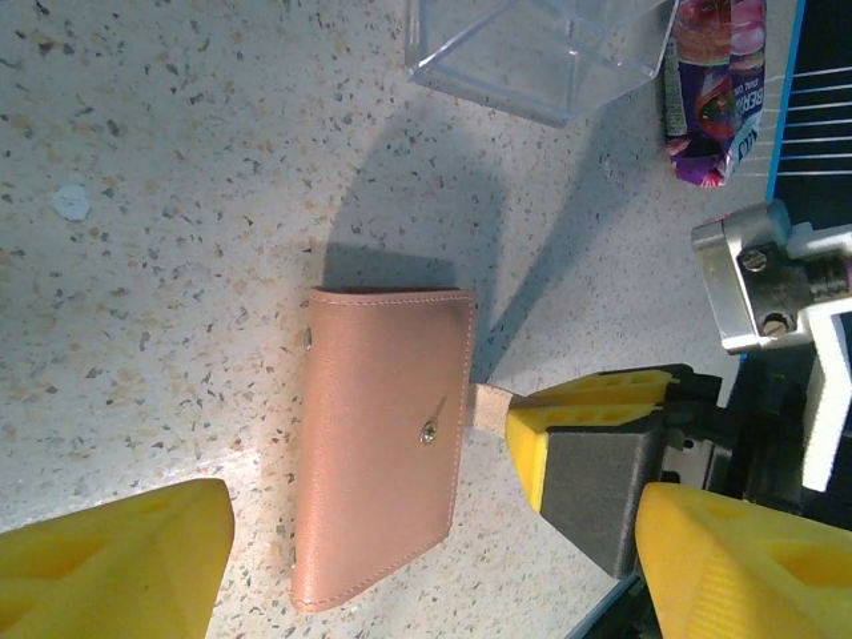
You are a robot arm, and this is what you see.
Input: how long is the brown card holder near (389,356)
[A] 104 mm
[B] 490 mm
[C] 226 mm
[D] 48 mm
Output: [A]
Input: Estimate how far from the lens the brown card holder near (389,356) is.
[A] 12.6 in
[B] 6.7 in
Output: [B]
